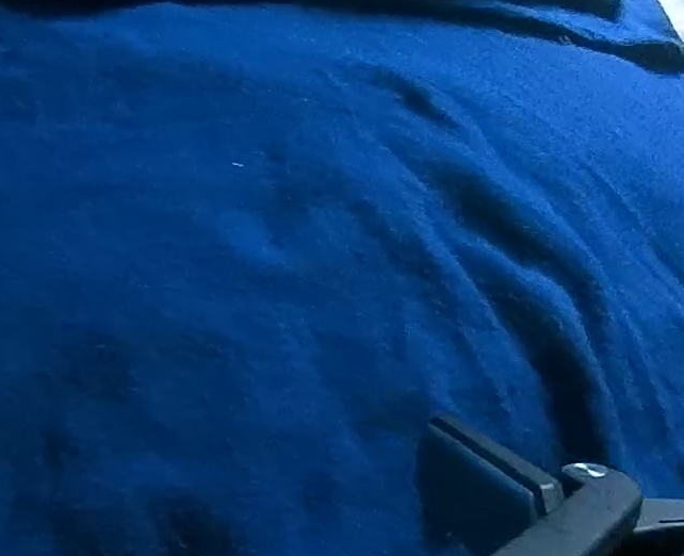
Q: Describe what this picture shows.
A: A wrinkled piece of blue fabric fills most of the view, with part of a dark gripper at the lower right.
Q: How far does pixel (450,247) lie from the point of view of this shot?
A: around 0.253 meters
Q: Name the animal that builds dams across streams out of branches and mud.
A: The beaver.
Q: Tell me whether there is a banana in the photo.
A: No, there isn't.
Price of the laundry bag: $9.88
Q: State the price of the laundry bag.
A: The laundry bag costs $9.88.
Q: If you measured from the camera, would the dark blue T-shirt at (244,179) or pixel (499,129) be closer?
A: the dark blue T-shirt at (244,179)
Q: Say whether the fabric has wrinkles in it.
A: Yes, the fabric has visible wrinkles and folds.
